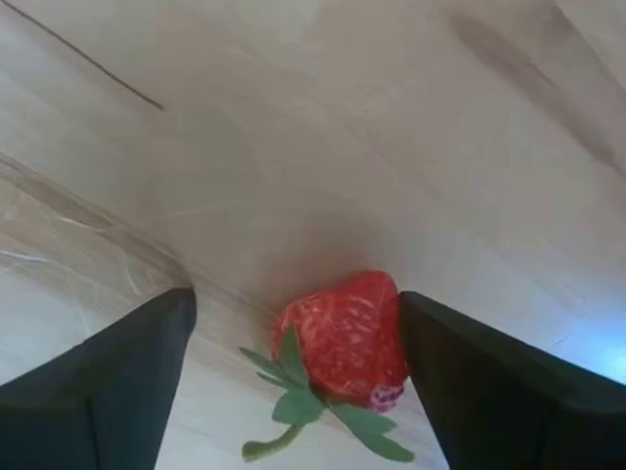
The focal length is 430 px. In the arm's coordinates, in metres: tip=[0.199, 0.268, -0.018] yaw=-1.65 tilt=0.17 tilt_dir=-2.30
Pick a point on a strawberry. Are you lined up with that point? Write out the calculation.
Strawberry: at (344, 342)
Where the gripper would land: (300, 307)
Offset right in the picture ≈ 0.007 m
Offset up in the picture ≈ 0.001 m
Picture right, in the arm's axes = (cos(yaw), sin(yaw)) = (cos(-1.65), sin(-1.65)) = (-0.079, -0.997)
Picture up, in the arm's axes = (-sin(yaw), cos(yaw)) = (0.997, -0.079)
Move = offset right × picture right + offset up × picture up = 0.007 × (-0.079, -0.997) + 0.001 × (0.997, -0.079) = (0.000, -0.007) m
Target = tip + move = (0.199, 0.268) + (0.000, -0.007) = (0.199, 0.261) m
Length of the move = √(0.000² + (-0.007)²) = 0.007 m
Lined up (within 0.02 m)? 0.007 < 0.02, so yes
